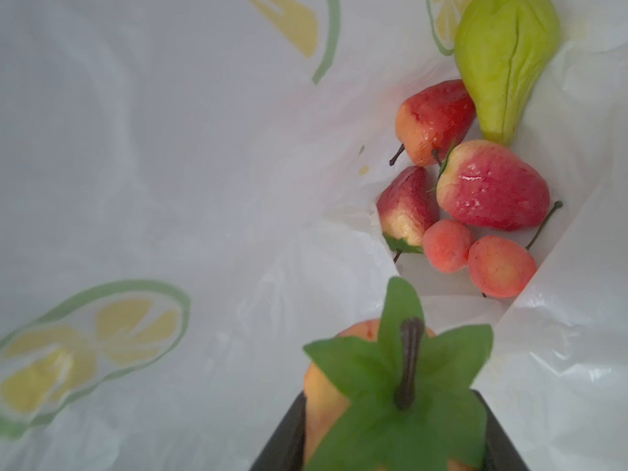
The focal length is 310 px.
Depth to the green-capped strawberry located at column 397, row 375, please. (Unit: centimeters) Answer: 7.7
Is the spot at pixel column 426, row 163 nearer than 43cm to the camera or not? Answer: yep
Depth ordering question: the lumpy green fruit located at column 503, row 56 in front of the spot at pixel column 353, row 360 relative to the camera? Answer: nope
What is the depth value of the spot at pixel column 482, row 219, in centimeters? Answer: 18.5
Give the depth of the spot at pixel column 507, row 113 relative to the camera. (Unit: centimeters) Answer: 18.5
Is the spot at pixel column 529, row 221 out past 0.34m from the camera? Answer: nope
